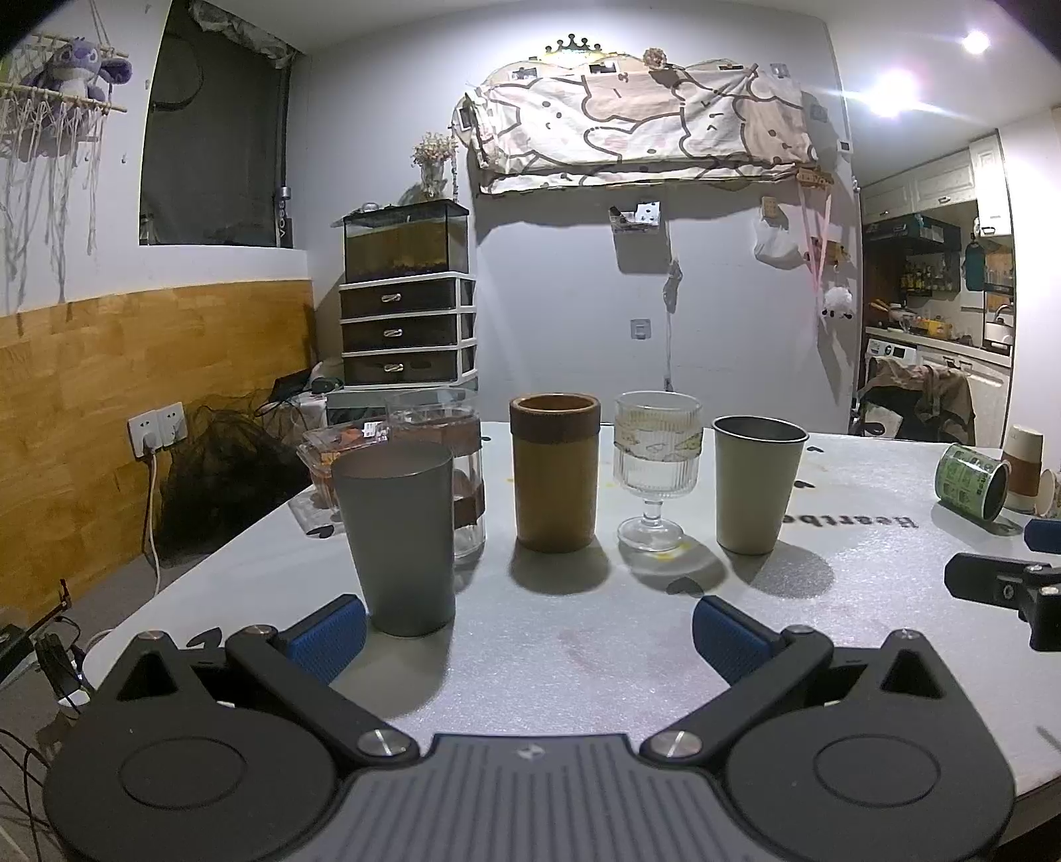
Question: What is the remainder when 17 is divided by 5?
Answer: The remainder is 2.

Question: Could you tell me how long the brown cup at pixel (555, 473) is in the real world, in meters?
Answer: 0.134 m

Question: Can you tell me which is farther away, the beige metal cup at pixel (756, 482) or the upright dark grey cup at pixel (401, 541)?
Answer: the beige metal cup

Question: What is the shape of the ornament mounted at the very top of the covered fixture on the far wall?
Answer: The ornament is shaped like a crown.

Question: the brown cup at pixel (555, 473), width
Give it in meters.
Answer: 0.068 m

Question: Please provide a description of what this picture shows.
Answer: The picture shows a gripper facing a white table with several cups and glasses on it, in a room with a wood-panelled lower wall on the left and a kitchen visible on the right.

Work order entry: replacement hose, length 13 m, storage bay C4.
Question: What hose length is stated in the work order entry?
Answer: The stated hose length is 13 m.

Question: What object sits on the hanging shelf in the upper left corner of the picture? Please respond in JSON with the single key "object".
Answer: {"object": "plush toy"}

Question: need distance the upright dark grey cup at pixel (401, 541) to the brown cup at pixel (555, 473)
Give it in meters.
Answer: 0.145 m

